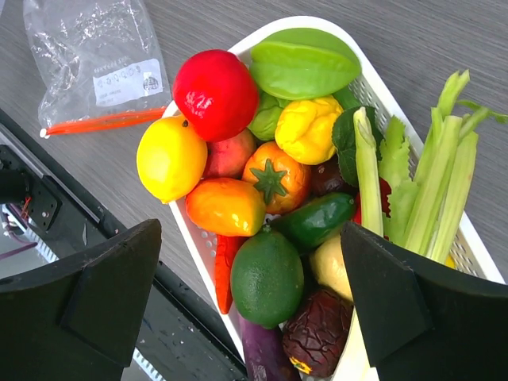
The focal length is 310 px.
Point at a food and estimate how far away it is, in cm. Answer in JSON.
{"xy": [168, 142], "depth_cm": 28.8}
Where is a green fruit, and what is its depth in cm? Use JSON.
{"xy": [267, 270], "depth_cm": 26.2}
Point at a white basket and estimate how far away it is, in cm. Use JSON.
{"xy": [470, 254], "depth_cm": 22.9}
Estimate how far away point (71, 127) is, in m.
0.486
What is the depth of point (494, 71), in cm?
29.3
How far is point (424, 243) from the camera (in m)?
0.209
